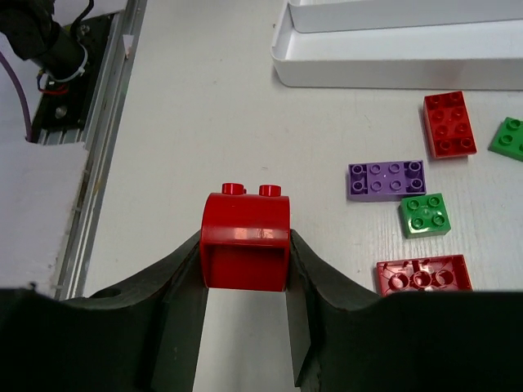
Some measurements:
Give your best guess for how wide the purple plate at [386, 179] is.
roughly 3.5 centimetres

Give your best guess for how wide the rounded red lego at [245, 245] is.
roughly 3.2 centimetres

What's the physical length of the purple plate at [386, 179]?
6.6 centimetres.

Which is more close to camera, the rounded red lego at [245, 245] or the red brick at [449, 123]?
The rounded red lego is the nearer one.

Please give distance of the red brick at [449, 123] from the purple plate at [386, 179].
I'd say 7.6 centimetres.

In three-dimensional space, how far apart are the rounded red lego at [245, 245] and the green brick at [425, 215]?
The distance is about 20.3 centimetres.

